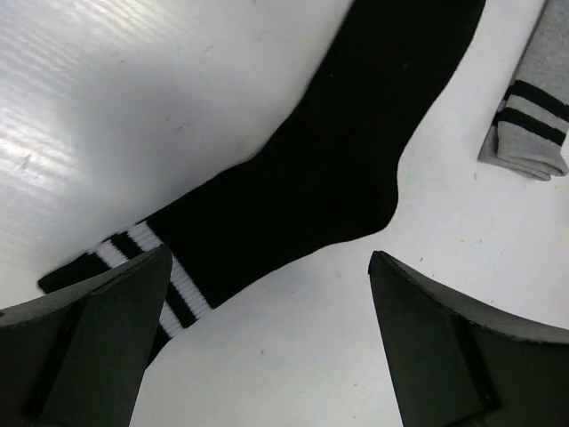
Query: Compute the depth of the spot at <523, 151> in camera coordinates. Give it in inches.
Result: 9.9 inches.
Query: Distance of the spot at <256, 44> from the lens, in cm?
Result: 17.0 centimetres.
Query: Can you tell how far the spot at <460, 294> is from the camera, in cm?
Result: 9.6 centimetres.
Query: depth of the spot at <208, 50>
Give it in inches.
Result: 6.4 inches.
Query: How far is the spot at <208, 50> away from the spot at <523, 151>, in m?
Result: 0.231 metres.
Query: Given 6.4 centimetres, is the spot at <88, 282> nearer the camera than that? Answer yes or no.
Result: No.
